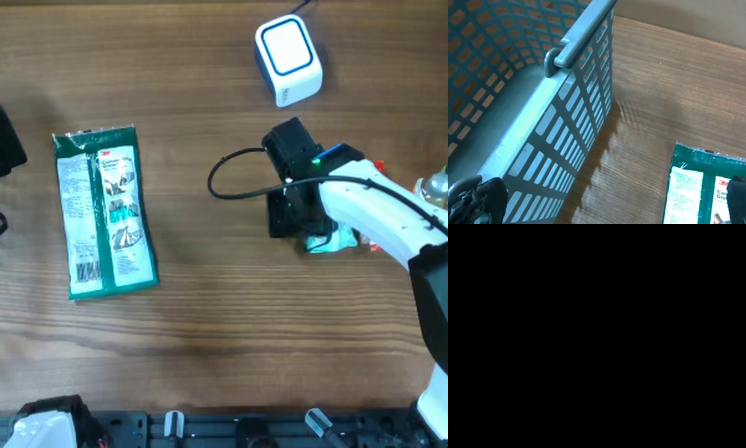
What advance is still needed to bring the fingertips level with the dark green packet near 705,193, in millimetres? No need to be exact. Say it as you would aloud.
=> One hundred eighty-three millimetres.
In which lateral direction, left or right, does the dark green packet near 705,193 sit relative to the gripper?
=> Right.
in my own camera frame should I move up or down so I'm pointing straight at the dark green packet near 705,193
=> Down.
